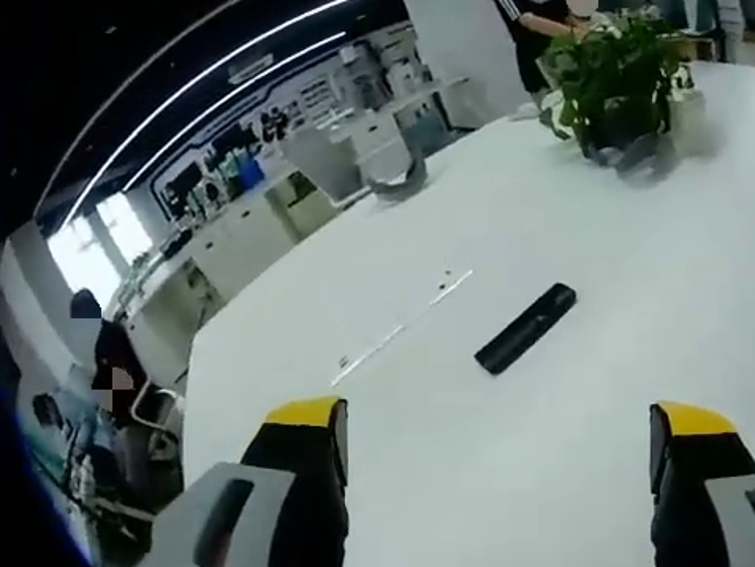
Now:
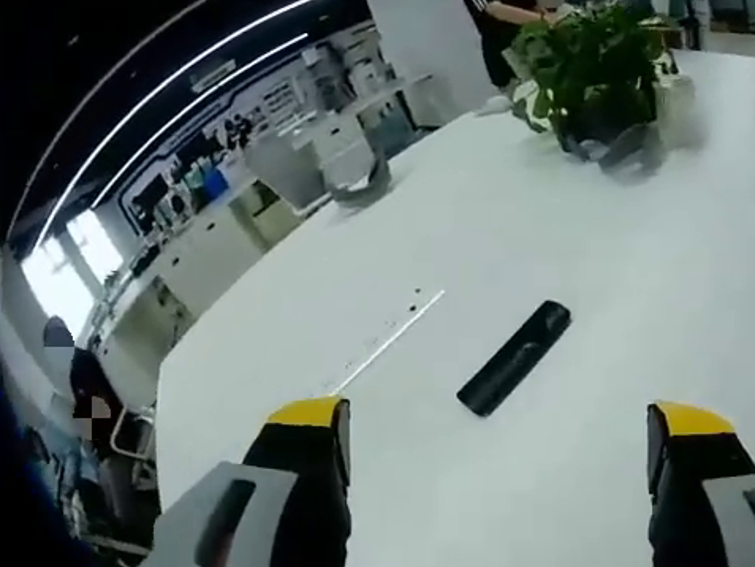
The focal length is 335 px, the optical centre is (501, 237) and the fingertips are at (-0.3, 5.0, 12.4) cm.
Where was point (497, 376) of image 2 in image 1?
[513, 339]
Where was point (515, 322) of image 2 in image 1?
[529, 300]
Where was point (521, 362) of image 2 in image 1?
[533, 330]
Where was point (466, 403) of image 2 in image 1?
[482, 363]
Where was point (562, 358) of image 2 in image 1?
[568, 335]
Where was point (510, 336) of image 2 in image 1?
[525, 309]
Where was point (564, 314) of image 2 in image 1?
[570, 294]
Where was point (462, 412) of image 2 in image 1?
[477, 374]
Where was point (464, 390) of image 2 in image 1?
[481, 352]
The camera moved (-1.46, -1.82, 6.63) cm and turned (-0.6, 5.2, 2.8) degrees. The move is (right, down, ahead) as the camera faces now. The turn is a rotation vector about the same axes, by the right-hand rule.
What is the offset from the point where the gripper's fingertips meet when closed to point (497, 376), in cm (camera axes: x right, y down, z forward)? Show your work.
In image 1: (513, 339)
Lens distortion: too large to triangulate
Estimated depth ~ 32.0 cm
Right of the camera ~ -0.4 cm
Down from the camera ~ 14.1 cm
From the fingertips = (right, down, depth) - fingertips = (-0.4, 14.1, 32.0) - (-0.3, 5.0, 12.4) = (-0.1, 9.1, 19.6) cm
Would the fingertips close on that exact spot? no
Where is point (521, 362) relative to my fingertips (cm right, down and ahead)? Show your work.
In image 1: (533, 330)
Lens distortion: small
Corrected for the turn = (533, 330) rotated by (0.6, -5.2, -2.8) degrees = (507, 325)
Shift in y = 325 - 362 = -37 px
Pixels from centre = 325 - 237 = 88 px
Depth = (focal length * move down - pixels from centre * move ahead) / shift = (335 * (-1.82) - 88 * 6.63) / (-37) = (-609.7 - 583.44) / (-37) = -1193.14 / (-37) = 32.2 cm
Right of the camera ~ 2.0 cm
Down from the camera ~ 12.6 cm
From the fingertips = (right, down, depth) - fingertips = (2.0, 12.6, 32.2) - (-0.3, 5.0, 12.4) = (2.3, 7.6, 19.8) cm
Would the fingertips close on that exact spot? no
